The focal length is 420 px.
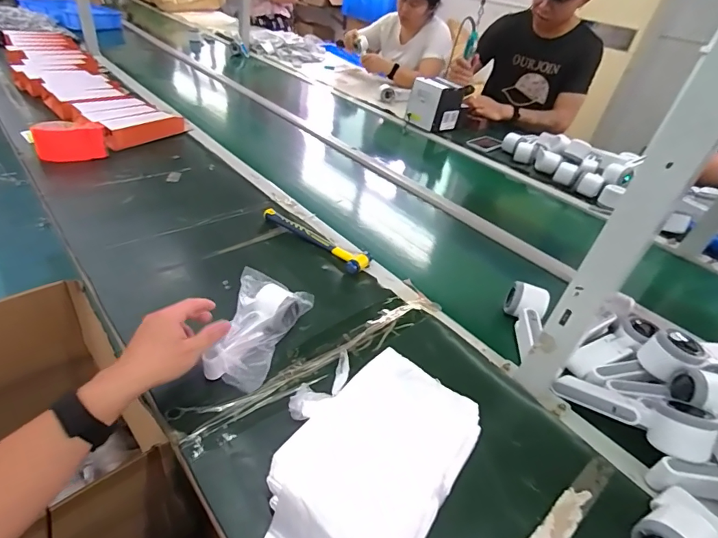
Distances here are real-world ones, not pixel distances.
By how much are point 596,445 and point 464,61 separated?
4.127 ft

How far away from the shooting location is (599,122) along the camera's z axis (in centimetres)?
237.7

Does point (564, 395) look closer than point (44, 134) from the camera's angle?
Yes

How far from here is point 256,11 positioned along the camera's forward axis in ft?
8.041

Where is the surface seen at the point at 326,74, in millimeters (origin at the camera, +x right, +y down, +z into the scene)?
(-160, -912, 1963)

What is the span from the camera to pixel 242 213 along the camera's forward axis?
2.813 feet

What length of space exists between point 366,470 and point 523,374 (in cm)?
27.7

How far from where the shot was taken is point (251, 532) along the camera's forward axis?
0.400m

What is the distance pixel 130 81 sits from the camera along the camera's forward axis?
138.9 centimetres

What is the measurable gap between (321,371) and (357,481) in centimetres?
16.1

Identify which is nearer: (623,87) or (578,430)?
(578,430)

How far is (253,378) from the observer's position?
0.530m

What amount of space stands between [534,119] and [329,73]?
94.2cm

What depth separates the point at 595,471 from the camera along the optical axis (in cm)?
51.4

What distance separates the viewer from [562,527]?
1.513 feet

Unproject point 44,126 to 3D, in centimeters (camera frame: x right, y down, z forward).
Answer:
(-70.7, -32.0, 88.3)

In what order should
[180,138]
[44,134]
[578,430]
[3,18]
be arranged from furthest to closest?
[3,18], [180,138], [44,134], [578,430]

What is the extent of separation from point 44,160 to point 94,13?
1580mm

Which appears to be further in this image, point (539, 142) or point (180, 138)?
point (539, 142)

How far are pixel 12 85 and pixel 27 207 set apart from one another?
1.021 meters

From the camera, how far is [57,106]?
1.050 m

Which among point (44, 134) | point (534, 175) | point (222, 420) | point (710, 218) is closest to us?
point (222, 420)

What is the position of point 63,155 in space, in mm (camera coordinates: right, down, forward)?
(-671, -256, 895)
